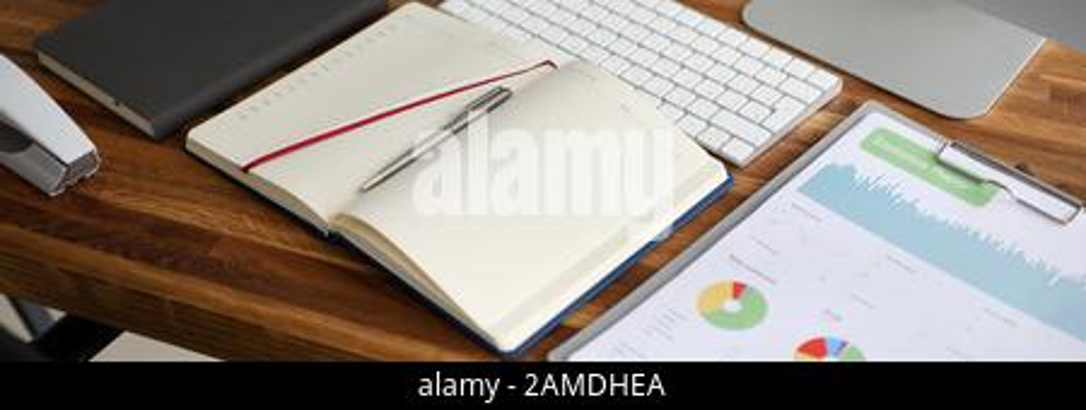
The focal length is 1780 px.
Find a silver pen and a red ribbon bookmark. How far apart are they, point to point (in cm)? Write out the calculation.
Silver pen: at (442, 133), depth ~ 116.7 cm
Red ribbon bookmark: at (387, 114), depth ~ 119.6 cm
Difference in the image plane ~ 4.1 cm
Depth difference = 119.6 - 116.7 = 2.9 cm
Straight-line distance = sqrt(difference in the image plane**2 + depth difference**2) = sqrt(4.1**2 + 2.9**2) = 5.0 cm
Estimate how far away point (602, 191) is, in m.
1.13
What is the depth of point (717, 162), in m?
1.17
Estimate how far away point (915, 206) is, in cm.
115.6
